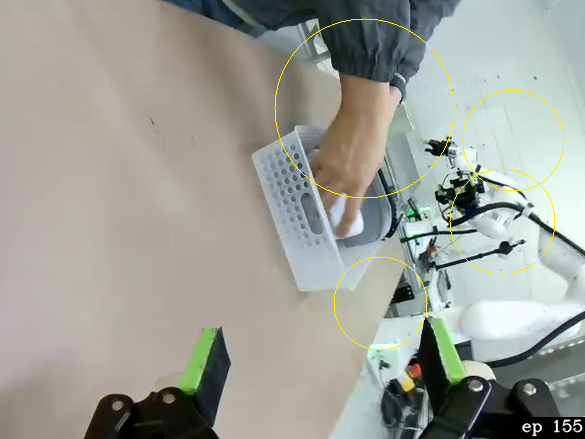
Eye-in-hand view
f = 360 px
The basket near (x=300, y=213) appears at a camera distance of 0.44 m.
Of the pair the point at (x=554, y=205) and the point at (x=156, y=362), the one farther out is the point at (x=554, y=205).
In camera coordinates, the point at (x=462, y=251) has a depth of 2.77 m.
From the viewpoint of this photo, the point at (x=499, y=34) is 2.43 m away.
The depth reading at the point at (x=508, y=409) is 0.08 m.
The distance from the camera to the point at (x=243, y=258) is 0.38 m.
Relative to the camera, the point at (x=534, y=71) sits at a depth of 2.38 m.
